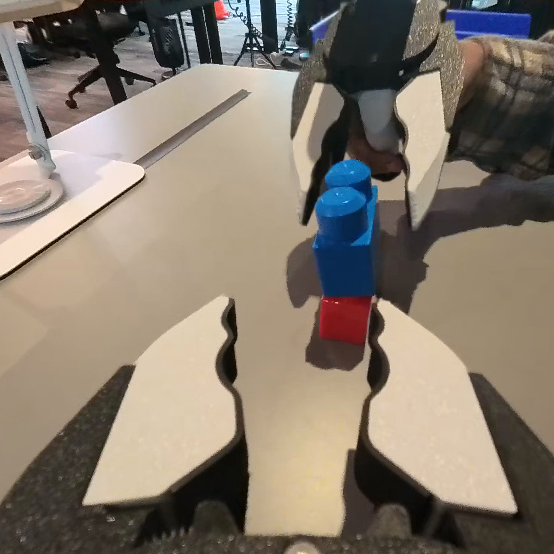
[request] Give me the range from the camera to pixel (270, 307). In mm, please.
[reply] About 266 millimeters from the camera.
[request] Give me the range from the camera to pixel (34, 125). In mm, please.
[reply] About 421 millimeters from the camera.
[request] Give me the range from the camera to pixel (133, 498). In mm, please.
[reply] About 58 millimeters from the camera.
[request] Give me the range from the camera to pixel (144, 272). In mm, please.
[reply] About 307 millimeters from the camera.
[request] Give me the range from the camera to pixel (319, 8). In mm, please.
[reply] About 3998 millimeters from the camera.
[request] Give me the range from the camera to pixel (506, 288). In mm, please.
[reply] About 265 millimeters from the camera.
